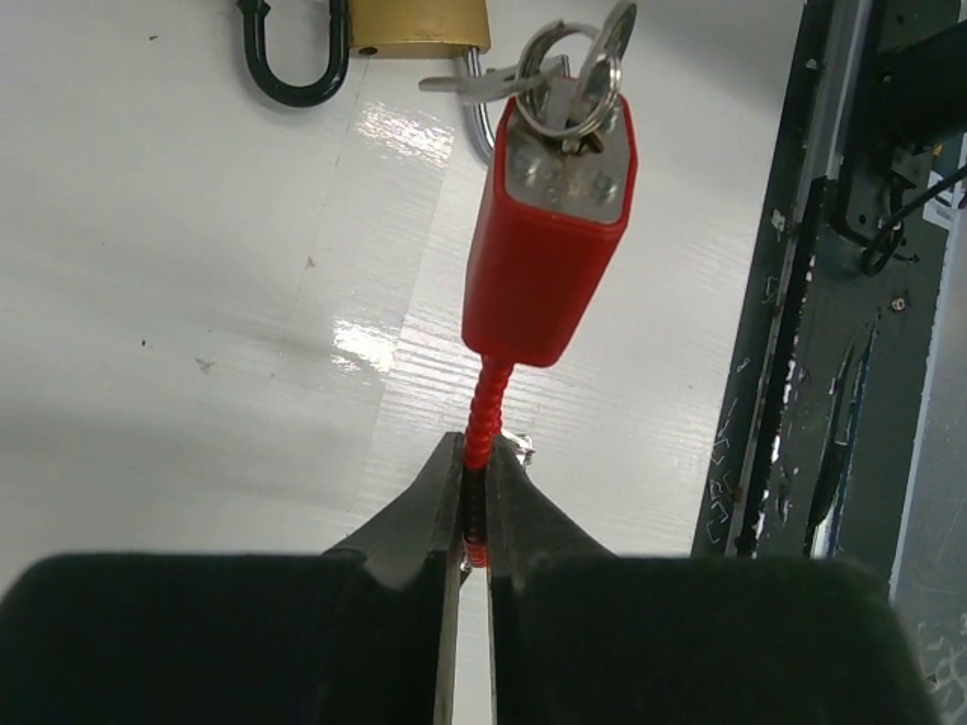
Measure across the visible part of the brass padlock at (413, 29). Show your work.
Physical size ≈ 6.2 cm
Endpoints: (352, 29), (488, 29)
Size in pixels = 488 - 352 = 136 px
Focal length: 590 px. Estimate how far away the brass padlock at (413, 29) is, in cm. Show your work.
Distance from the camera = focal length × physical size / size in pixels = 590 × 6.2 / 136 = 26.9 cm
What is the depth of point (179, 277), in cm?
23.6
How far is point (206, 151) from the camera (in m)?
0.240
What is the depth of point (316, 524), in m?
0.255
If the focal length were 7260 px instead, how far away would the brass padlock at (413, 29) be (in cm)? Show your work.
Distance from the camera = focal length × physical size / size in pixels = 7260 × 6.2 / 136 = 331.0 cm
